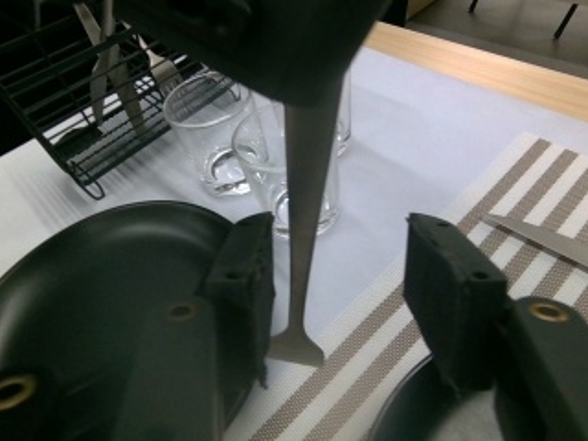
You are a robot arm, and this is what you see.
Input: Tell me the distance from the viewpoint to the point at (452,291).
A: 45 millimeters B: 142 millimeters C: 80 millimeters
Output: C
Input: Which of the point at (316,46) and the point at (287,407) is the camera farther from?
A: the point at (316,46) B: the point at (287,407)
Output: B
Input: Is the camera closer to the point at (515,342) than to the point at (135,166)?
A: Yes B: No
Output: A
